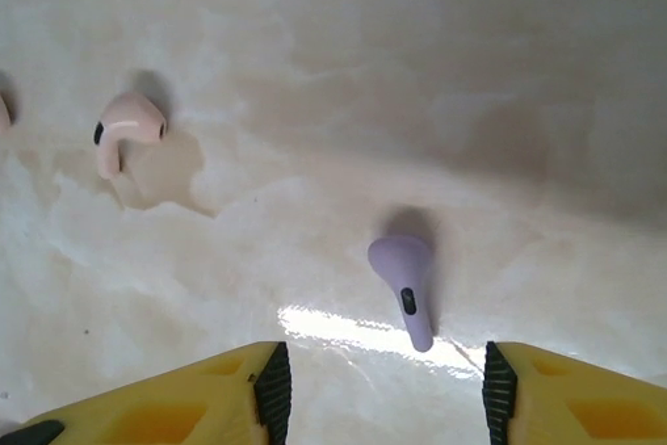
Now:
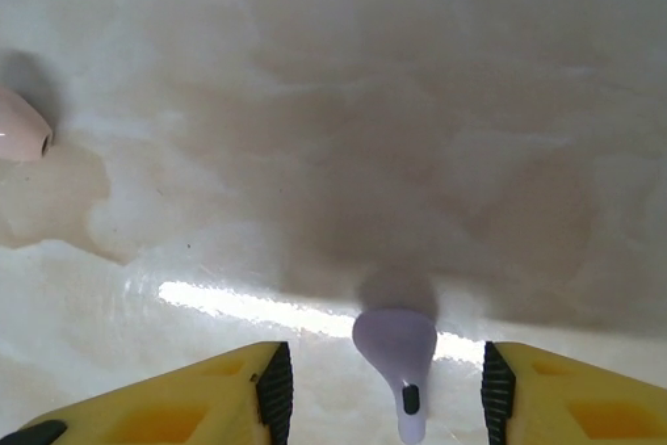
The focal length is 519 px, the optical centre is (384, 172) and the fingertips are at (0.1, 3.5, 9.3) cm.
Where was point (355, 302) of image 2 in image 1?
[371, 232]
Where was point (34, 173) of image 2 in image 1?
[156, 154]
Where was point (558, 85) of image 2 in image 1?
[505, 54]
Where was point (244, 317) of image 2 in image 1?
[295, 252]
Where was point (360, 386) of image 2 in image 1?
[380, 305]
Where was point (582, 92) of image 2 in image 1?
[523, 57]
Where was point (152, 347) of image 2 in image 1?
[234, 280]
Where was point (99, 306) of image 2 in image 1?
[198, 250]
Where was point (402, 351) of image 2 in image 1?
[404, 266]
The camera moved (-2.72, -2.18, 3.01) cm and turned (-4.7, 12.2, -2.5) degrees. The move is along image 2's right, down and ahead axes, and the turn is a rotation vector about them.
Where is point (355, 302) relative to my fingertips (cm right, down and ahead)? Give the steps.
In image 1: (371, 232)
Lens distortion: small
Corrected for the turn = (371, 232) rotated by (4.7, -12.2, 2.5) degrees = (257, 187)
Shift in y = 187 − 302 = -115 px
Pixels from centre = 187 − 172 = 15 px
Depth = (focal length × move down − pixels from centre × move ahead) / shift = (519 × (-2.18) − 15 × 3.01) / (-115) = (-1131.42 − 45.15) / (-115) = -1176.57 / (-115) = 10.2 cm
Right of the camera = (x − centre x) × depth / focal length = (355 − 384) × 10.2 / 519 = -0.6 cm
Down from the camera = (y − centre y) × depth / focal length = (302 − 172) × 10.2 / 519 = 2.6 cm
From the fingertips = (right, down, depth) − fingertips = (-0.6, 2.6, 10.2) − (0.1, 3.5, 9.3) = (-0.7, -0.9, 0.9) cm
Between the fingers? maybe
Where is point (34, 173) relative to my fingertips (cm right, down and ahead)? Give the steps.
In image 1: (156, 154)
Lens distortion: small
Corrected for the turn = (156, 154) rotated by (4.7, -12.2, 2.5) degrees = (8, 92)
Shift in y = 92 − 173 = -81 px
Pixels from centre = 92 − 172 = -80 px
Depth = (focal length × move down − pixels from centre × move ahead) / shift = (519 × (-2.18) − (-80) × 3.01) / (-81) = (-1131.42 − (-240.8)) / (-81) = -890.62 / (-81) = 11.0 cm
Right of the camera = (x − centre x) × depth / focal length = (34 − 384) × 11.0 / 519 = -7.4 cm
Down from the camera = (y − centre y) × depth / focal length = (173 − 172) × 11.0 / 519 = 0.0 cm
From the fingertips = (right, down, depth) − fingertips = (-7.4, 0.0, 11.0) − (0.1, 3.5, 9.3) = (-7.5, -3.5, 1.7) cm
Between the fingers? no
